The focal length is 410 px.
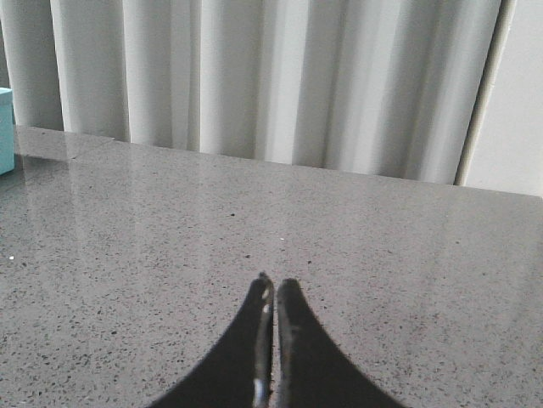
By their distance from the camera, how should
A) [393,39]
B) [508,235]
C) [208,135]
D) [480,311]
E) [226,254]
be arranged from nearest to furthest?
[480,311] < [226,254] < [508,235] < [393,39] < [208,135]

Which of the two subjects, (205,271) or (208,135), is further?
(208,135)

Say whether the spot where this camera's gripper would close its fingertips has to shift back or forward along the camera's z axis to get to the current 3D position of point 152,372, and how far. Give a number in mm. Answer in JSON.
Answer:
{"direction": "forward", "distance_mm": 147}

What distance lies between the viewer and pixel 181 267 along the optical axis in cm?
37.3

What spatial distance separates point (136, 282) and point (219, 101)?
391mm

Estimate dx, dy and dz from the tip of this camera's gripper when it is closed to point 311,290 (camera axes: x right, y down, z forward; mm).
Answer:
(31, 50, 240)

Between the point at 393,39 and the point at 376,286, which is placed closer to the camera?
the point at 376,286

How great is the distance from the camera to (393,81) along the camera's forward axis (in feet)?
2.00

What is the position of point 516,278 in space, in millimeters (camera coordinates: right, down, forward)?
(232, 80, 403)

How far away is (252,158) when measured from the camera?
713 millimetres

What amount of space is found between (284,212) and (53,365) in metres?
0.29

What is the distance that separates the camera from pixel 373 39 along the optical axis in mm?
601

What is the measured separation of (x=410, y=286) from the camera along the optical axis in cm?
37.5

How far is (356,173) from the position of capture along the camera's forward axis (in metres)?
0.65

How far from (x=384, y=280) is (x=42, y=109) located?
0.66 meters

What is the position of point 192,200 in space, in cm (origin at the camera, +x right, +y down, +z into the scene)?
(-10.1, 0.6, 50.7)

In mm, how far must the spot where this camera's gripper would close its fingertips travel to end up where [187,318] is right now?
215

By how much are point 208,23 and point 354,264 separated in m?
0.43

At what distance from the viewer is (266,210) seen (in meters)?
0.50

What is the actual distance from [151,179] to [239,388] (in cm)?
51.9

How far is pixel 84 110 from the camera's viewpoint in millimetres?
724

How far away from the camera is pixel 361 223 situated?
0.48 meters

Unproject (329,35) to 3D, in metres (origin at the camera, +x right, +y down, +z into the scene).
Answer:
(0.081, -0.234, 0.613)

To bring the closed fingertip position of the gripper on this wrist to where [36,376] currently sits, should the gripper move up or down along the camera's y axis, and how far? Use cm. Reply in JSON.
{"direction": "down", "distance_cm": 7.8}

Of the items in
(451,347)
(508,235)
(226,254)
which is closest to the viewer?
(451,347)

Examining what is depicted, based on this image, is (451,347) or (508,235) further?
(508,235)

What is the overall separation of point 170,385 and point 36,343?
99 millimetres
